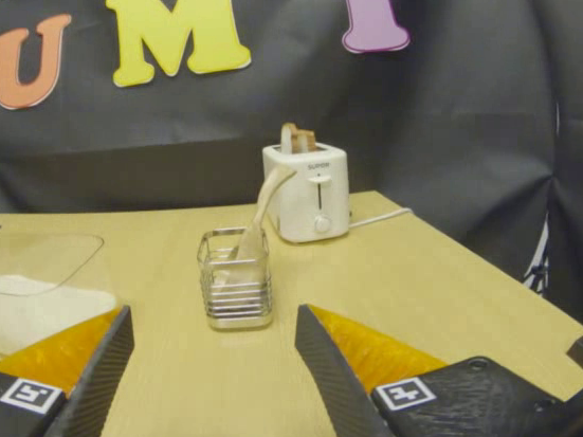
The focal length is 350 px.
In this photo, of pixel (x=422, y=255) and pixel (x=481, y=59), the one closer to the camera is pixel (x=422, y=255).
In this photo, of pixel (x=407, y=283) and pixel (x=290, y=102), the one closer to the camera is pixel (x=407, y=283).
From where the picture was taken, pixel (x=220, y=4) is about 25.0 in away.
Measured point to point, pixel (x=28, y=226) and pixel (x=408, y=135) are 39.8 in apart.
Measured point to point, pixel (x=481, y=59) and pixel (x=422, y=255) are 22.1 in apart.
